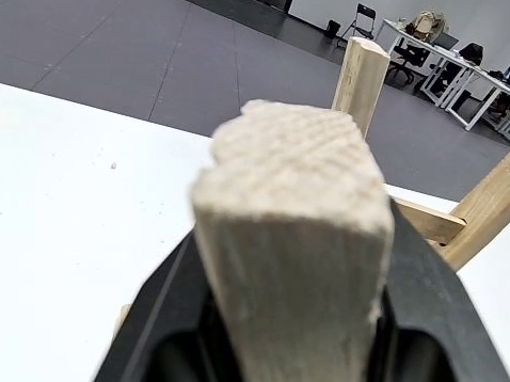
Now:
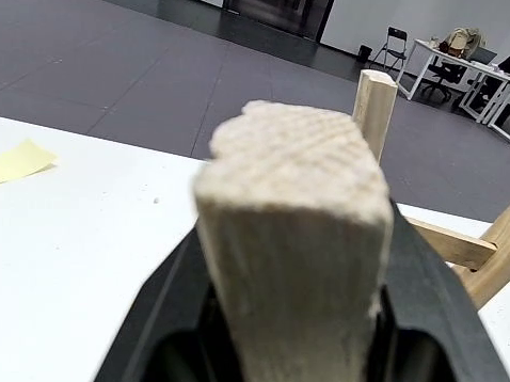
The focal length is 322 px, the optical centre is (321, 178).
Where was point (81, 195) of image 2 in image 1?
[27, 157]
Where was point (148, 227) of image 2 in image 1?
[106, 195]
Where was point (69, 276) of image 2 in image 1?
[18, 245]
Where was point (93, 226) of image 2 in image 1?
[42, 192]
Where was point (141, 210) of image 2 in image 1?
[97, 176]
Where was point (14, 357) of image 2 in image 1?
out of view
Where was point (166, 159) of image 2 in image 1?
[124, 122]
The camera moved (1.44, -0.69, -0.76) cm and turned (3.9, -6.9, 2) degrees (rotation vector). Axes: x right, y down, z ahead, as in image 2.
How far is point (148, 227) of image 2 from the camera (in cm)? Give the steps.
Same point in image 1: (106, 195)
Lens distortion: small
Corrected for the turn = (106, 195) rotated by (-3.9, 6.9, -2) degrees = (158, 222)
Parallax in x = 158 − 148 = 10 px
Pixels from centre = 158 − 321 = -163 px
Depth = (focal length × move right − pixels from centre × move ahead) / parallax = (322 × 1.44 − (-163) × (-0.76)) / 10 = (463.68 − 123.88) / 10 = 339.8 / 10 = 34.0 cm
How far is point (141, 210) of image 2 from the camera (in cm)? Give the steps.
Same point in image 1: (97, 176)
Lens distortion: small
Corrected for the turn = (97, 176) rotated by (-3.9, 6.9, -2) degrees = (150, 204)
Parallax in x = 150 − 141 = 9 px, too small to triangulate
Depth ≈ 35.3 cm
